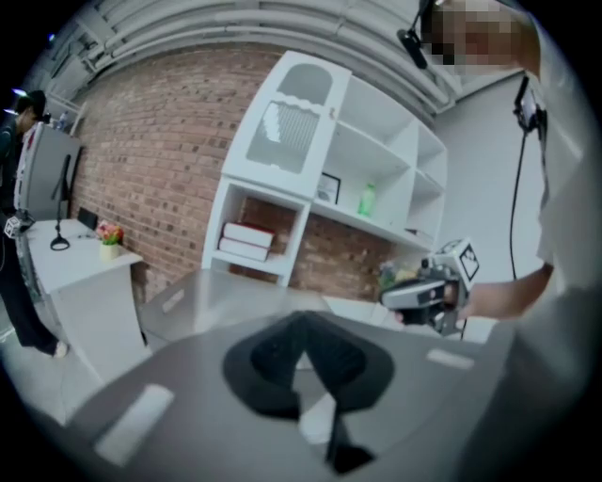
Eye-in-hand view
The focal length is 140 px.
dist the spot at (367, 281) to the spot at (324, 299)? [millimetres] Around 644 millimetres
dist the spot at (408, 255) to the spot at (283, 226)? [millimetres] Around 766 millimetres
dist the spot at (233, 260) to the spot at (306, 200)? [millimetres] Around 308 millimetres
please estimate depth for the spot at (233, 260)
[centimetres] Around 44.1 centimetres
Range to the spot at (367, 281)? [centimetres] Around 89.0 centimetres
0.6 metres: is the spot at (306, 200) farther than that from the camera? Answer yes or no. No
